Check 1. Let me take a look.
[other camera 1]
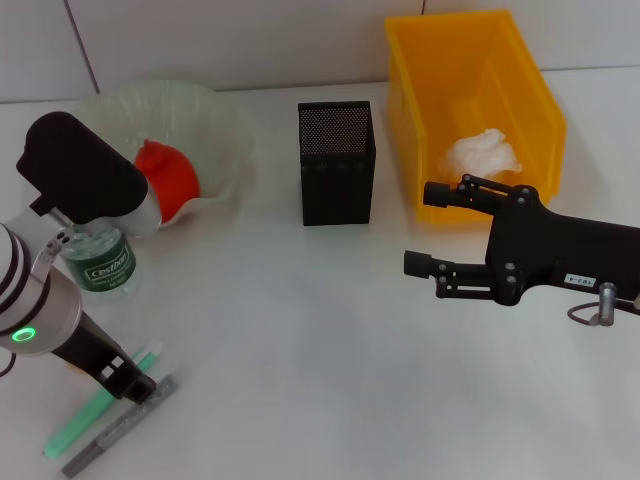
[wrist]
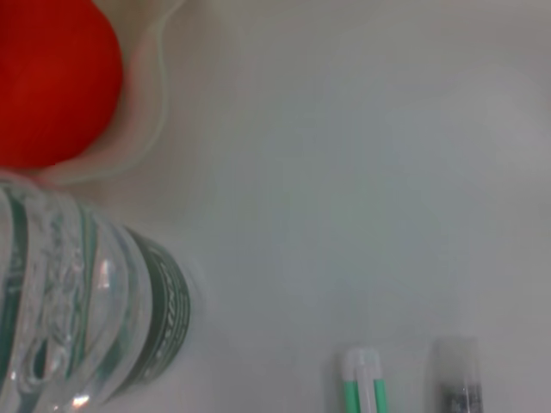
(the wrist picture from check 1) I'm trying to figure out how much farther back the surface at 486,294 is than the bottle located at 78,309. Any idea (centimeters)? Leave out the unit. 10.5
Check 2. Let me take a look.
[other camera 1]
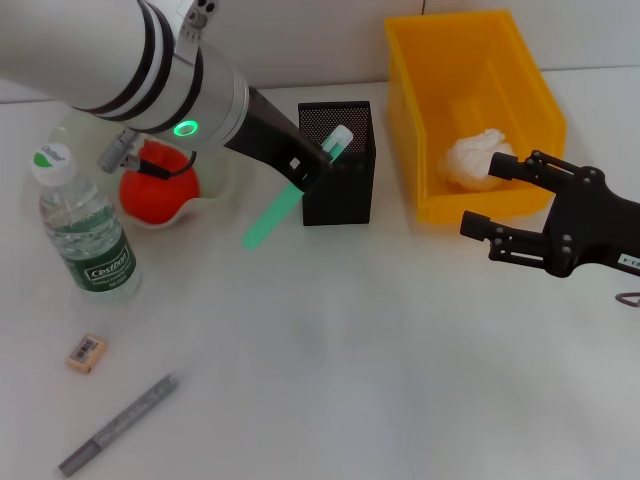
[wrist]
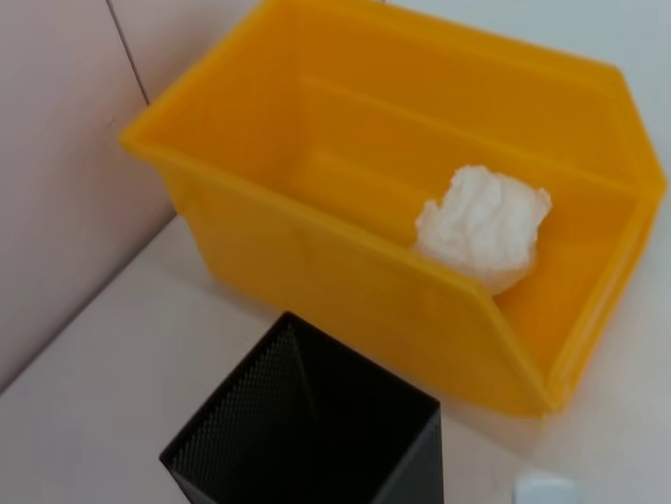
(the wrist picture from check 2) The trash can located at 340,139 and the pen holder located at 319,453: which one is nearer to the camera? pen holder
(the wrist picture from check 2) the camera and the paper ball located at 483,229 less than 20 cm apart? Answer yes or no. no
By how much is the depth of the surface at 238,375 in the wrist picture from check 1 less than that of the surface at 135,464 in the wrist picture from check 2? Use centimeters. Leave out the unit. 17.9
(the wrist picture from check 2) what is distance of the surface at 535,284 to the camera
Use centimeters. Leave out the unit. 41.8
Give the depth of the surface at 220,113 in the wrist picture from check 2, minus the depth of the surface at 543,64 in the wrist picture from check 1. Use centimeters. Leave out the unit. 17.4
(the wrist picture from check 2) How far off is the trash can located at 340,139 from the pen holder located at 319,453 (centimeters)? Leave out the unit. 19.2
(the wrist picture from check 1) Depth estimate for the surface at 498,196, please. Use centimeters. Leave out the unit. 21.8
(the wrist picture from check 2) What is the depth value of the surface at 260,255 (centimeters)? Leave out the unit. 38.1
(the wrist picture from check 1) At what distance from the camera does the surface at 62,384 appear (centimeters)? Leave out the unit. 10.5
